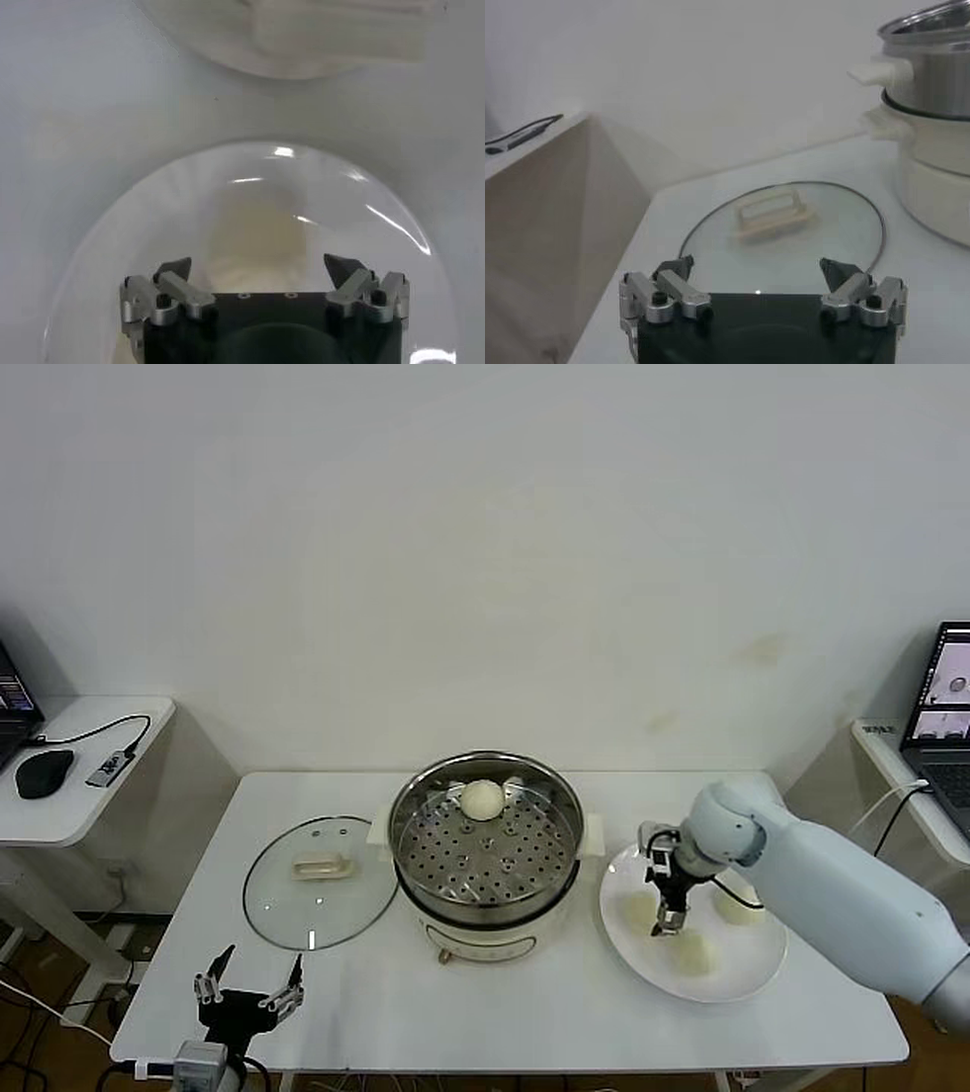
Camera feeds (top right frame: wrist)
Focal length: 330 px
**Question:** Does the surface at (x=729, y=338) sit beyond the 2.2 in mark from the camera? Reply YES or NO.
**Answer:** YES.

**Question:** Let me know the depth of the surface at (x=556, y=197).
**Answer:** Somewhere near 77.1 cm.

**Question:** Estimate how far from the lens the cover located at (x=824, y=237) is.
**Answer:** Looks like 41.8 cm.

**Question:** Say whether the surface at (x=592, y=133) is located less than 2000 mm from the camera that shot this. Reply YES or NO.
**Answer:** YES.

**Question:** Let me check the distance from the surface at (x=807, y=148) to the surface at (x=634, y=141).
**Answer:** Looks like 36.5 cm.

